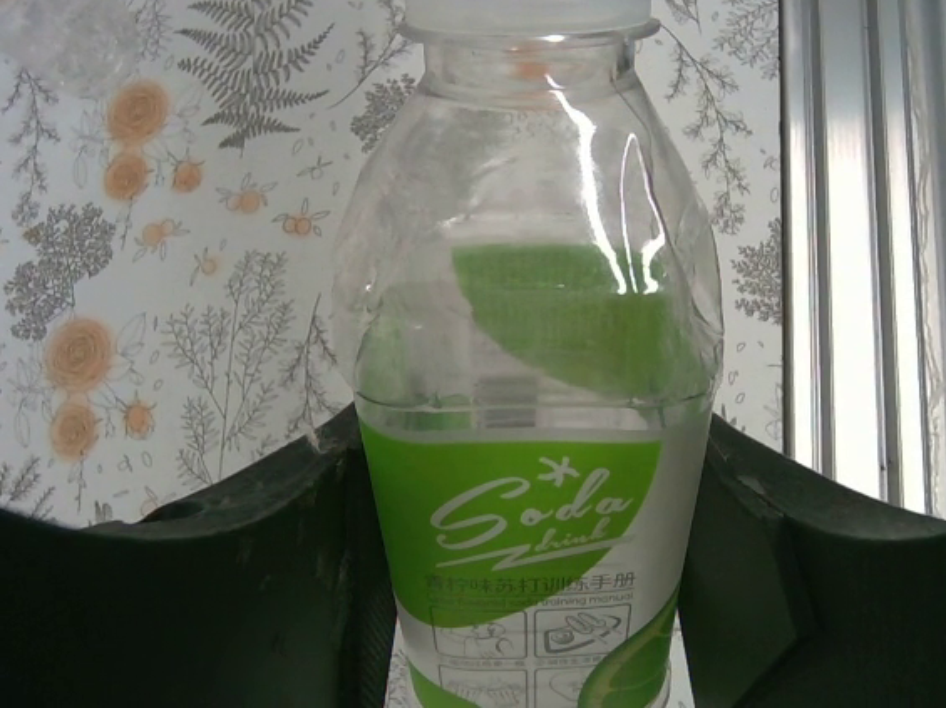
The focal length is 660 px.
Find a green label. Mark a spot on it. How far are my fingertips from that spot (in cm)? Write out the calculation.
Where the fingertips would meet: at (534, 390), depth ≈ 14.9 cm
Green label: at (504, 523), depth ≈ 9.0 cm
Ahead = object depth - fingertip depth = 9.0 - 14.9 = -5.9 cm
Right of the fingertips ≈ -0.5 cm
Down from the fingertips ≈ 1.1 cm
Distance = sqrt(ahead^2 + right^2 + down^2) = sqrt((-5.9)^2 + (-0.5)^2 + 1.1^2) = 6.0 cm
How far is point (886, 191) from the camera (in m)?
0.33
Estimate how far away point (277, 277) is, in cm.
35.9
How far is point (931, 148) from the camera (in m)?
0.33
